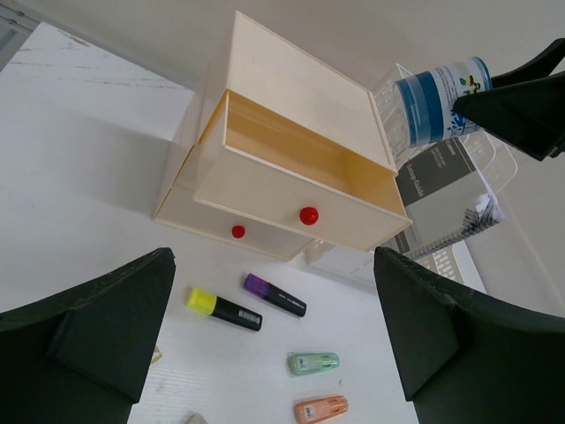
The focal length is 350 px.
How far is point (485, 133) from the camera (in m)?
0.65
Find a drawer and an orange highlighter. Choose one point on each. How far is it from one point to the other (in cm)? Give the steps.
Drawer: at (181, 212), depth ≈ 46.3 cm
Orange highlighter: at (319, 410), depth ≈ 44.5 cm
Offset in the image plane ≈ 31.6 cm
Depth offset = 46.3 − 44.5 = 1.8 cm
Straight-line distance = √(offset in the image plane² + depth offset²) = √(31.6² + 1.8²) = 31.7 cm
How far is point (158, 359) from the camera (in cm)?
38.6
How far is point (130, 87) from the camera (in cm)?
58.8
